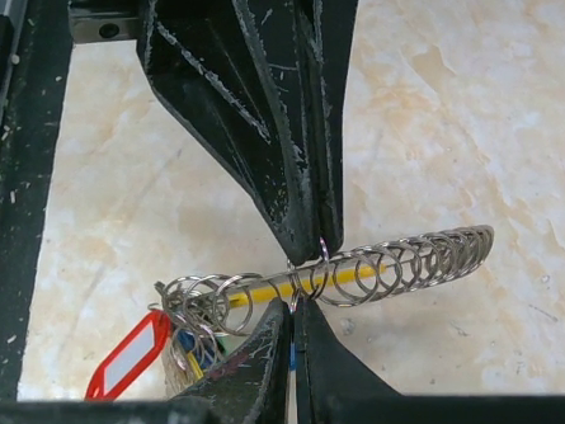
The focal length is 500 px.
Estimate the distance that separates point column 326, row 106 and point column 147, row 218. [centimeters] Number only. 17.9
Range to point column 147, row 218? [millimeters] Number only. 284
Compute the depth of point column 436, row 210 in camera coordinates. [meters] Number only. 0.306
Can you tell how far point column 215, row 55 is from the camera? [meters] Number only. 0.147
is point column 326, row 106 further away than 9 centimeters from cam Yes.
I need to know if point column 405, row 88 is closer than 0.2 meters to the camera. No.
